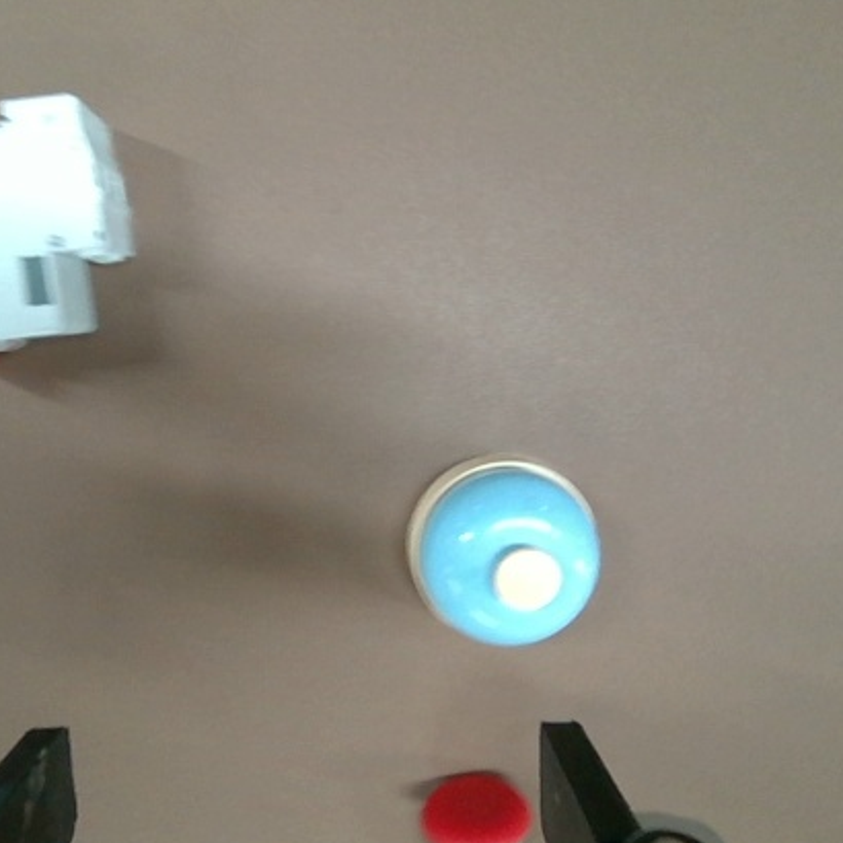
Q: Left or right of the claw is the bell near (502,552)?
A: right
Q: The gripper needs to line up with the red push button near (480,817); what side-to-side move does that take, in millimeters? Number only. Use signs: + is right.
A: 54
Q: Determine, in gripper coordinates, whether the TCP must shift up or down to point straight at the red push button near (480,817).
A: down
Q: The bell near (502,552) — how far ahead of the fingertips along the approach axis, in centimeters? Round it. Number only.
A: 8
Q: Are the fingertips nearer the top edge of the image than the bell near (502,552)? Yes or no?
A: no
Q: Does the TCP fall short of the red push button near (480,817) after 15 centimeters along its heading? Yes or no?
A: no
